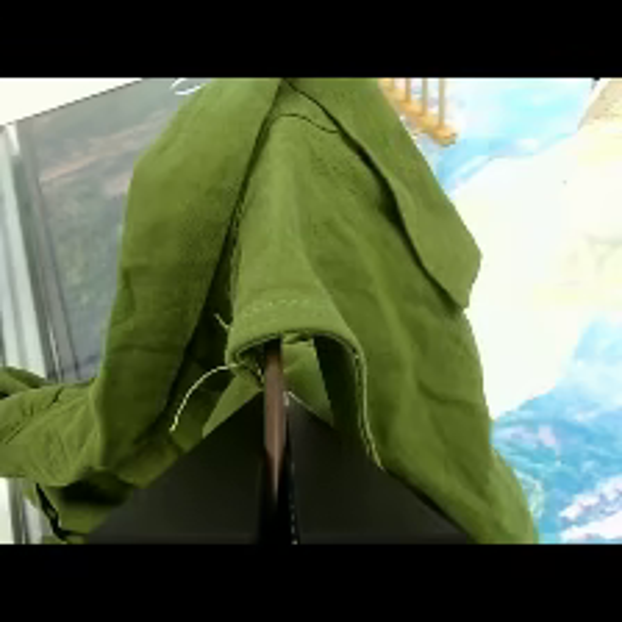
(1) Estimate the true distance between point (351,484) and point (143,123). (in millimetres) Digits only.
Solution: 950
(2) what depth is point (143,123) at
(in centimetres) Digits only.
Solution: 96.3
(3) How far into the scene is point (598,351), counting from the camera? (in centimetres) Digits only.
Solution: 51.8
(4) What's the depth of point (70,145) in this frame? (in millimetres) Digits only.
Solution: 952
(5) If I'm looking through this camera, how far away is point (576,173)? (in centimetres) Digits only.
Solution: 62.5
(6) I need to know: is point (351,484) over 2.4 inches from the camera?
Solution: yes
